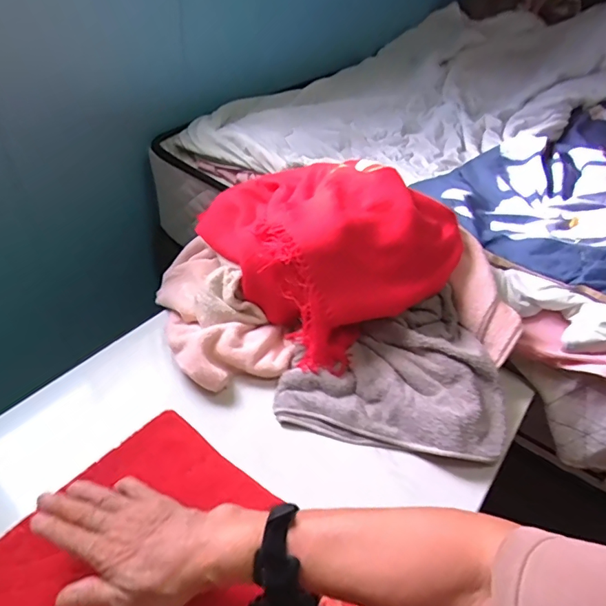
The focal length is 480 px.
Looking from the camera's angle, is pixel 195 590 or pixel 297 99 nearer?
pixel 195 590

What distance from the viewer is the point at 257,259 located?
61.0 cm

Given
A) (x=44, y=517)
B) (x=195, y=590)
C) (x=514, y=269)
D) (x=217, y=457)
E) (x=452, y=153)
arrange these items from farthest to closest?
(x=452, y=153), (x=514, y=269), (x=217, y=457), (x=44, y=517), (x=195, y=590)

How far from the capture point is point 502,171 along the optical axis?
841 mm

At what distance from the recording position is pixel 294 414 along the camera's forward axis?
584 mm

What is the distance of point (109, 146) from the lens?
1.22m

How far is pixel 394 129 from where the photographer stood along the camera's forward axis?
1.03 metres

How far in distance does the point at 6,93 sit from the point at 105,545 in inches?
44.65

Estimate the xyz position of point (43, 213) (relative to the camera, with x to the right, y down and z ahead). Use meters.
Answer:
(-0.668, -0.232, 1.229)

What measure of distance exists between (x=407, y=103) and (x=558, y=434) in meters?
0.78

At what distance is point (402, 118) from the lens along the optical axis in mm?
1063

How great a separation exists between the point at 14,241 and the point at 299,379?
3.406 feet

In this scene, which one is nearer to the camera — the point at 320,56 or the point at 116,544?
the point at 116,544

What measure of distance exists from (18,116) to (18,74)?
0.305 feet

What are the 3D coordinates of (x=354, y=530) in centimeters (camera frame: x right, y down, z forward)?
(3.7, 16.4, 34.4)

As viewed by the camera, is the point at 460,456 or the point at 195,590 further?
the point at 460,456

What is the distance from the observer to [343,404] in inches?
23.37

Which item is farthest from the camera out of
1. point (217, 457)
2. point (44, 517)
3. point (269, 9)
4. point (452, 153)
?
point (269, 9)

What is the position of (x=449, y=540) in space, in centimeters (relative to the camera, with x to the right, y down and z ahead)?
(9.6, 15.6, 31.3)

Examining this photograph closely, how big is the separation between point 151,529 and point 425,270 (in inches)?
16.56

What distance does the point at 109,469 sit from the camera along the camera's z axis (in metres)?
0.51

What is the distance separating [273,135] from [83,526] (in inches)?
28.10

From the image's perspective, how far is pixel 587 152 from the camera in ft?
2.94
